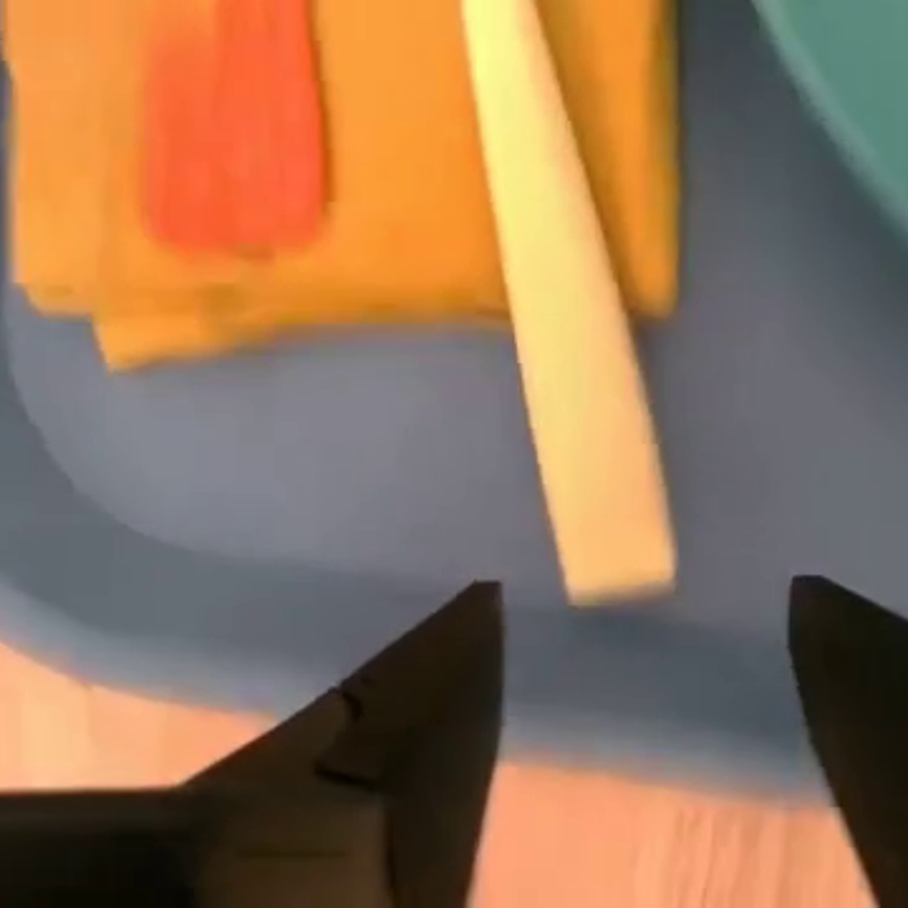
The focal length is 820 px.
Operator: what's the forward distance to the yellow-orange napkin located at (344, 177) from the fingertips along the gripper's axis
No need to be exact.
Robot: 5 cm
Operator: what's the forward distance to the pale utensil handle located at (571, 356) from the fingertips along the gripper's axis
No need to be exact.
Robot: 3 cm
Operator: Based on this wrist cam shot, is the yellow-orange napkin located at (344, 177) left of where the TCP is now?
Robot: yes
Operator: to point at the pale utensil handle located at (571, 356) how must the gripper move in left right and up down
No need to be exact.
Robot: left by 1 cm; up by 3 cm
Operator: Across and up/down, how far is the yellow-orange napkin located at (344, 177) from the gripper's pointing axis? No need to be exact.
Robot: left by 5 cm; up by 5 cm
